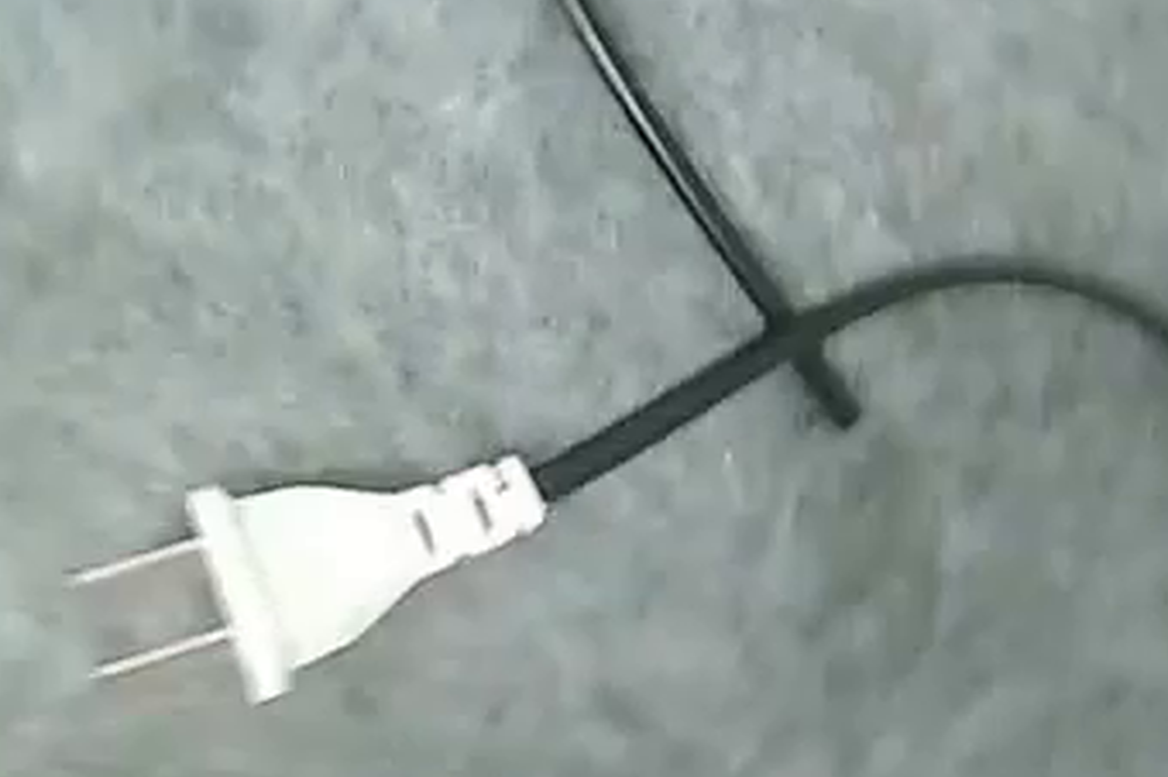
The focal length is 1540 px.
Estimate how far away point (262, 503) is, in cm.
18.5
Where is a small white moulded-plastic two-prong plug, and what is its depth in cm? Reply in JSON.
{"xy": [304, 568], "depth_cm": 18.7}
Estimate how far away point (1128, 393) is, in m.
0.202
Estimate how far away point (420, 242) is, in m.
0.182
